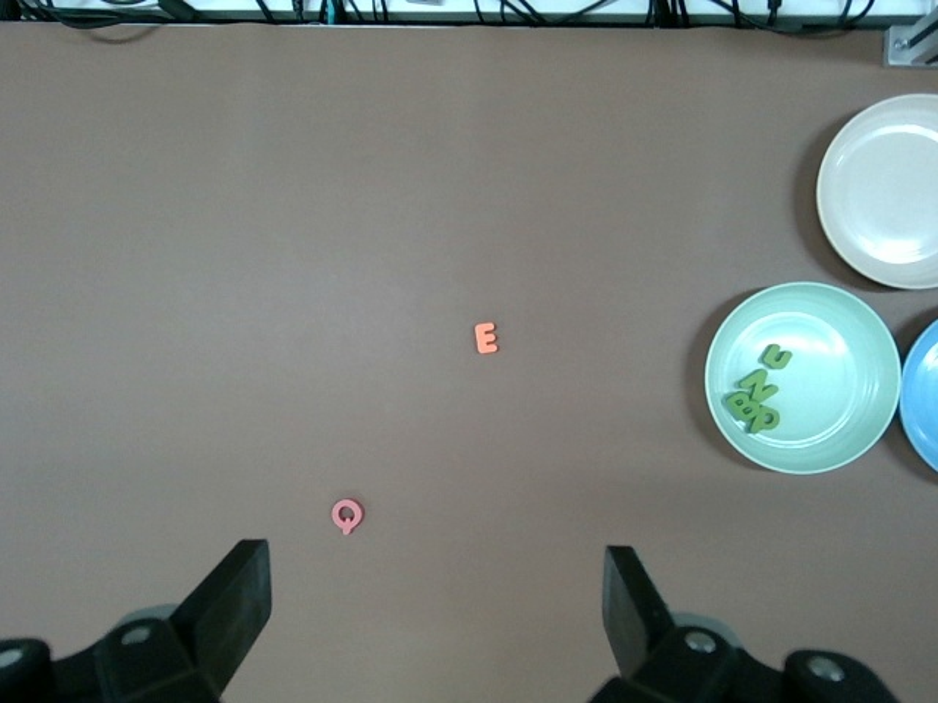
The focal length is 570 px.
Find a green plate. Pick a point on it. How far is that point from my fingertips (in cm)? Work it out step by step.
Where the fingertips would meet: pixel (437, 572), depth: about 16.4 cm
Green plate: pixel (831, 406), depth: about 60.0 cm
Ahead = object depth - fingertip depth = 60.0 - 16.4 = 43.6 cm
Right of the fingertips: about 39.1 cm
Down from the fingertips: about -1.0 cm
Straight-line distance = sqrt(ahead^2 + right^2 + down^2) = sqrt(43.6^2 + 39.1^2 + (-1.0)^2) = 58.6 cm
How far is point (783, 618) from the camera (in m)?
0.609
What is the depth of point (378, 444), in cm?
62.9
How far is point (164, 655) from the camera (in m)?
0.098
